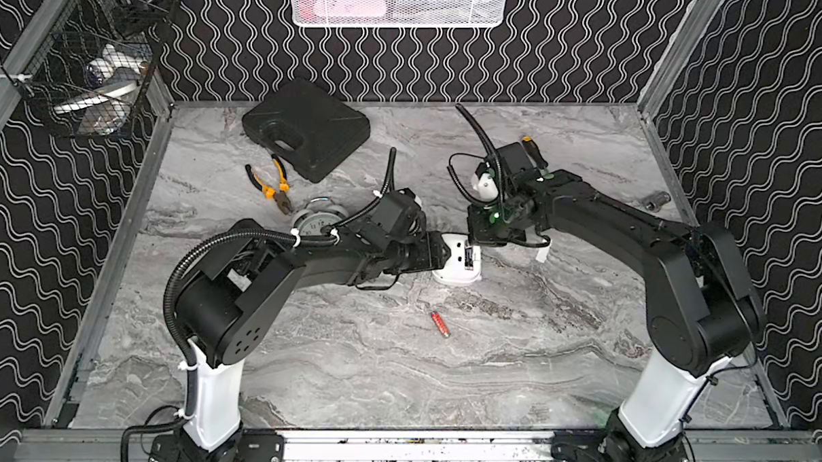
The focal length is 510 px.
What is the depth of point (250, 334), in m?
0.51
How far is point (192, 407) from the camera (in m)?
0.59
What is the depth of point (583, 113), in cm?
122.5
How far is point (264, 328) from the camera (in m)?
0.53
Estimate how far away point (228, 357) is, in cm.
50.0
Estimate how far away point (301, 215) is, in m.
0.97
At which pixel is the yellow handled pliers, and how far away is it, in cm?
(280, 196), 105.5 cm
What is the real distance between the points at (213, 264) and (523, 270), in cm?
62.7
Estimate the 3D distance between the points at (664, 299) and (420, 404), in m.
0.47
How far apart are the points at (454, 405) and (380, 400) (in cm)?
11.9
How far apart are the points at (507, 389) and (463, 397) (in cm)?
7.3
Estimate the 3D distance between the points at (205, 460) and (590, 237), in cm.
54.9
